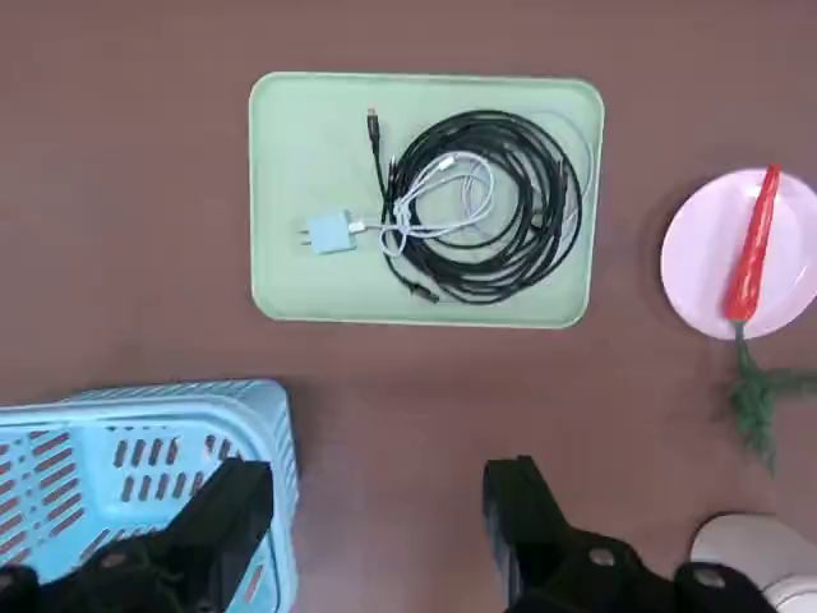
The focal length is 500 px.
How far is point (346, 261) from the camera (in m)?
0.558
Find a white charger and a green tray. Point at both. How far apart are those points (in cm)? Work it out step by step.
White charger: at (329, 233), depth ≈ 55.0 cm
Green tray: at (295, 142), depth ≈ 53.8 cm
Gap in the image plane ≈ 10.4 cm
Depth gap = 55.0 - 53.8 = 1.2 cm
Total distance = √(gap in the image plane² + depth gap²) = √(10.4² + 1.2²) = 10.5 cm
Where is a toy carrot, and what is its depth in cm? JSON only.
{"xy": [753, 244], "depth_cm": 52.8}
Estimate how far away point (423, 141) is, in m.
0.528
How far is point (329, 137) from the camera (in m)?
0.537
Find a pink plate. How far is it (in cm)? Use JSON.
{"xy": [696, 273], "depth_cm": 55.0}
